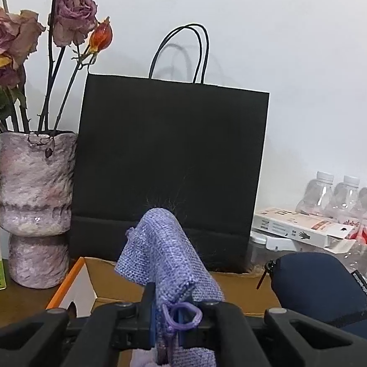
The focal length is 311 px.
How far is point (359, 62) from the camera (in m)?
0.461
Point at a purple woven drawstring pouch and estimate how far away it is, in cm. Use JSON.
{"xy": [168, 263], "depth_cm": 13.2}
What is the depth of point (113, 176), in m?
0.412
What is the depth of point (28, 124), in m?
0.380
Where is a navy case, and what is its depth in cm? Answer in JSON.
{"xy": [322, 285], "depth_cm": 17.1}
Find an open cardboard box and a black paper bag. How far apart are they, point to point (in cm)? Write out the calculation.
Open cardboard box: pixel (106, 281), depth: about 43.3 cm
Black paper bag: pixel (173, 168), depth: about 40.9 cm
Offset across the image: about 18.3 cm
Depth offset = 43.3 - 40.9 = 2.4 cm
Straight-line distance = sqrt(offset across the image^2 + depth offset^2) = sqrt(18.3^2 + 2.4^2) = 18.5 cm
